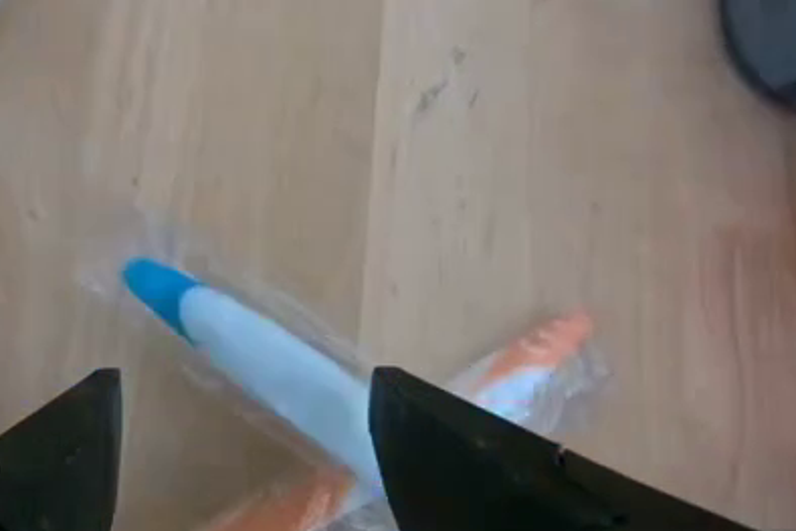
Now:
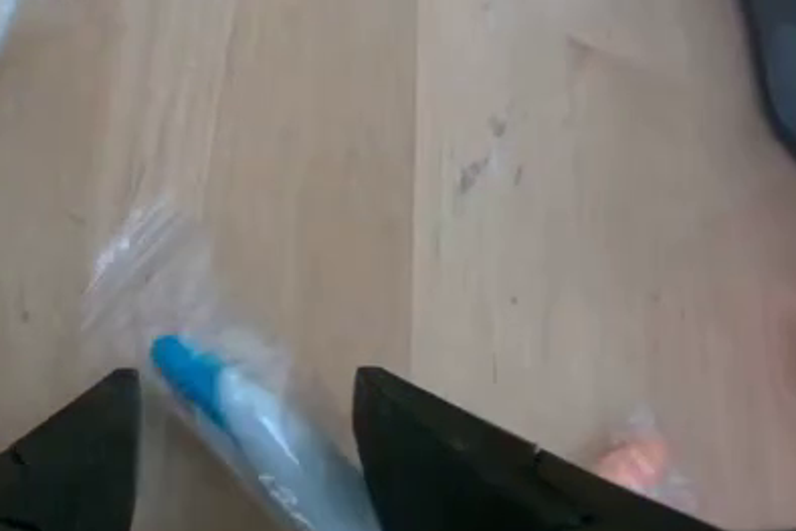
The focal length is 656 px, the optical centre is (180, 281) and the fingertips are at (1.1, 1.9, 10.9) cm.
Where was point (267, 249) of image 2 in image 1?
[239, 160]
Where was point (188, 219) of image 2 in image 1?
[170, 134]
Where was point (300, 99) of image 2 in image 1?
[274, 29]
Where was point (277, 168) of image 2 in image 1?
[251, 90]
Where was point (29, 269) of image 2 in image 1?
[35, 171]
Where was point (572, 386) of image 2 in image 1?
[512, 278]
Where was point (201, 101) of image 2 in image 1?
[184, 29]
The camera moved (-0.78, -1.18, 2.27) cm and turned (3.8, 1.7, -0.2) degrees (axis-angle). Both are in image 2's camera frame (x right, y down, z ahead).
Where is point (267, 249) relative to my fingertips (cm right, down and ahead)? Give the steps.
In image 1: (239, 160)
Lens distortion: small
With the camera's turn undone = (239, 160) rotated by (-3.8, -1.7, 0.2) degrees = (219, 205)
Shift in x = 219 - 267 = -48 px
Pixels from centre = 219 - 180 = 39 px
Depth = (focal length * move right - pixels from centre * move ahead) / shift = (656 * (-0.78) - 39 * 2.27) / (-48) = (-511.68 - 88.53) / (-48) = -600.21 / (-48) = 12.5 cm
Right of the camera = (x - centre x) * depth / focal length = (267 - 180) * 12.5 / 656 = 1.7 cm
Down from the camera = (y - centre y) * depth / focal length = (249 - 281) * 12.5 / 656 = -0.6 cm
From the fingertips = (right, down, depth) - fingertips = (1.7, -0.6, 12.5) - (1.1, 1.9, 10.9) = (0.6, -2.5, 1.6) cm
Between the fingers? no
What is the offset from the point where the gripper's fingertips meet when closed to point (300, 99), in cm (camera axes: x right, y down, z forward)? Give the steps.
In image 1: (274, 29)
Lens distortion: small
With the camera's turn undone = (274, 29) rotated by (-3.8, -1.7, 0.2) degrees = (253, 79)
Shift in x = 253 - 300 = -47 px
Pixels from centre = 253 - 180 = 73 px
Depth = (focal length * move right - pixels from centre * move ahead) / shift = (656 * (-0.78) - 73 * 2.27) / (-47) = (-511.68 - 165.71) / (-47) = -677.39 / (-47) = 14.4 cm
Right of the camera = (x - centre x) * depth / focal length = (300 - 180) * 14.4 / 656 = 2.6 cm
Down from the camera = (y - centre y) * depth / focal length = (99 - 281) * 14.4 / 656 = -4.0 cm
From the fingertips = (right, down, depth) - fingertips = (2.6, -4.0, 14.4) - (1.1, 1.9, 10.9) = (1.5, -5.9, 3.5) cm
Between the fingers? no
